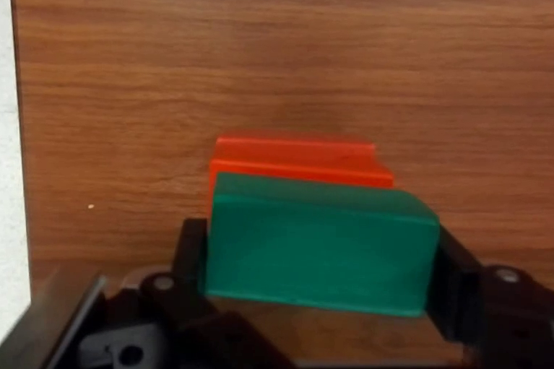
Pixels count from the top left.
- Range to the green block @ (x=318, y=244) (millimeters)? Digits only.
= 154
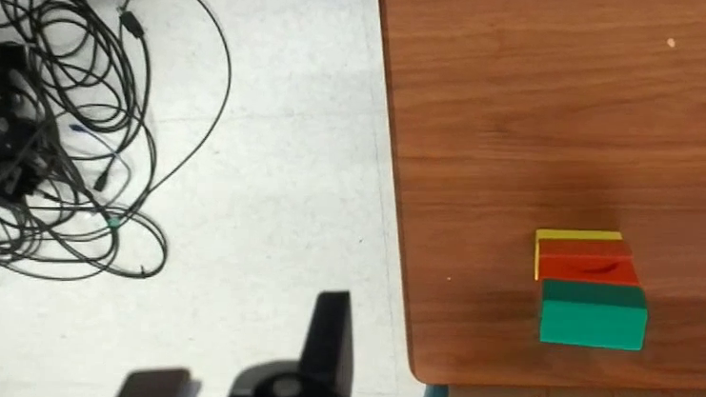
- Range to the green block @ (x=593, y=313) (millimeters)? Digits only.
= 432
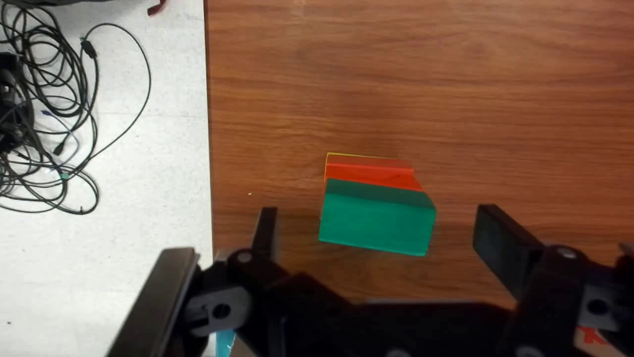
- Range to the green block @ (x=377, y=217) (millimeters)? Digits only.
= 218
